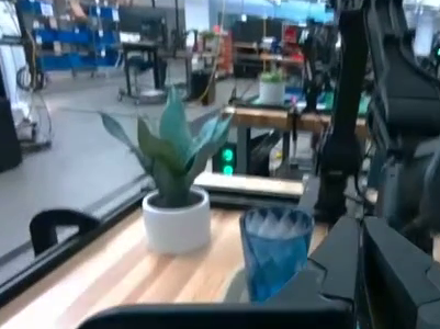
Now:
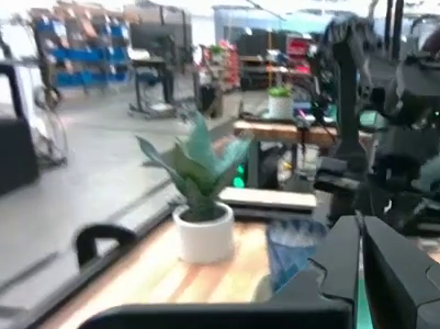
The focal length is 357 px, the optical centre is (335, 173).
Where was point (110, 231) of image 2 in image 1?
[71, 217]
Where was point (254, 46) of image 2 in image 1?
[248, 33]
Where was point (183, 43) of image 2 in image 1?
[176, 27]
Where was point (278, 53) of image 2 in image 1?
[272, 40]
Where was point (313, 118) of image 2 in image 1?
[304, 105]
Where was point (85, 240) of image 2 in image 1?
[40, 226]
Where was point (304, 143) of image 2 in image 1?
[296, 130]
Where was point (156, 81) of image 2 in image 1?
[147, 66]
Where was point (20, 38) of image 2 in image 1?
[1, 16]
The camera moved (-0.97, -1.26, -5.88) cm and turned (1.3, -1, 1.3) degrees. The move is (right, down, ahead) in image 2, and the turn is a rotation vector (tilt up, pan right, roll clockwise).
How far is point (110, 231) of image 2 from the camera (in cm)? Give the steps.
Same point in image 1: (71, 217)
Lens distortion: too large to triangulate
Depth ≈ 61.5 cm
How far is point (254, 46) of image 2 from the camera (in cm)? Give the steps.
Same point in image 1: (248, 33)
Lens distortion: small
Without the rotation = (248, 33) rotated by (-1.3, 1, -1.3) degrees = (252, 45)
Parallax in x = 252 − 254 = -2 px, too small to triangulate
Depth ≈ 488.9 cm
